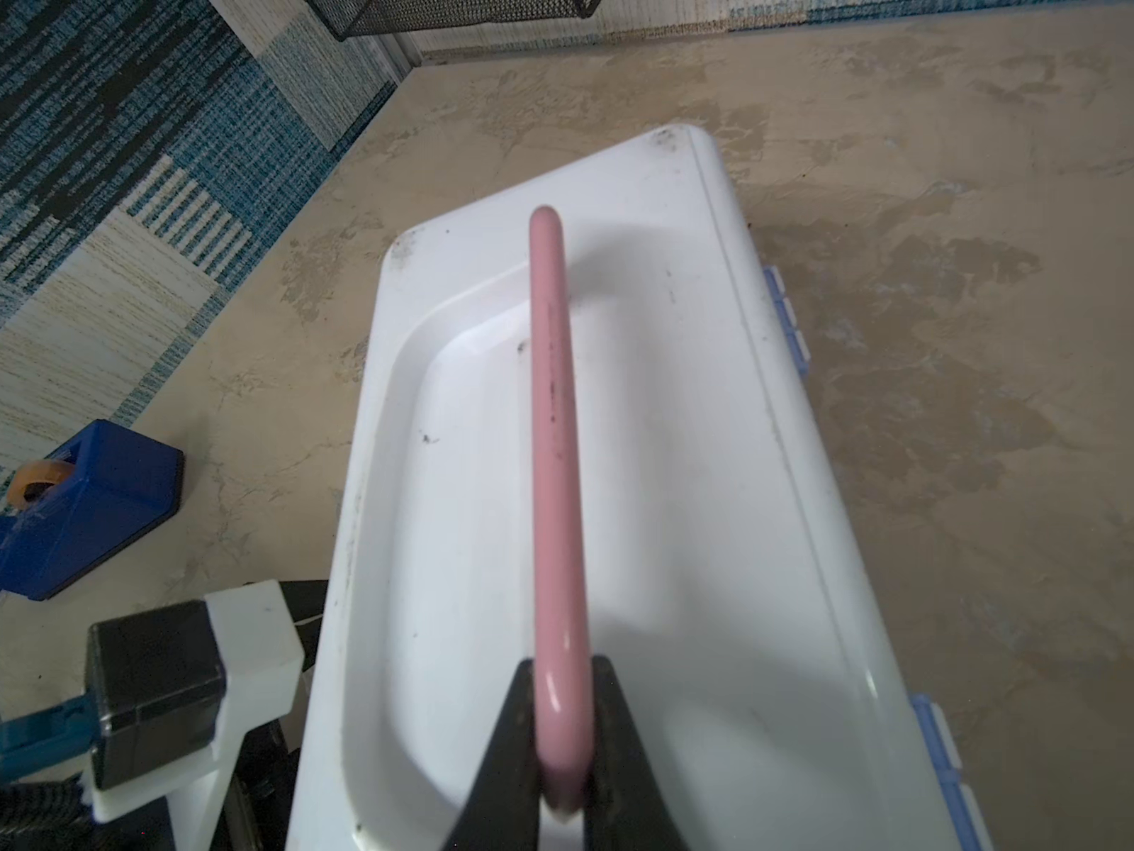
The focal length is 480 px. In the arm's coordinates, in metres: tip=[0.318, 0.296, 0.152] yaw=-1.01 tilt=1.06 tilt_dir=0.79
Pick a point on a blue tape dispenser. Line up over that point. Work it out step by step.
Blue tape dispenser: pixel (66, 508)
Spot straight below the gripper: (675, 713)
Offset right in the image ≈ -0.412 m
Offset up in the image ≈ 0.124 m
Image right, in the arm's axes = (cos(yaw), sin(yaw)) = (cos(-1.01), sin(-1.01)) = (0.532, -0.847)
Image up, in the arm's axes = (-sin(yaw), cos(yaw)) = (0.847, 0.532)
Move = offset right * image right + offset up * image up = -0.412 * (0.532, -0.847) + 0.124 * (0.847, 0.532) = (-0.114, 0.415) m
New position = tip + move = (0.318, 0.296) + (-0.114, 0.415) = (0.204, 0.711) m
Length of the move = sqrt((-0.114)^2 + 0.415^2) = 0.430 m
Lined up to begin with (within 0.02 m)? 0.430 >= 0.02, so no
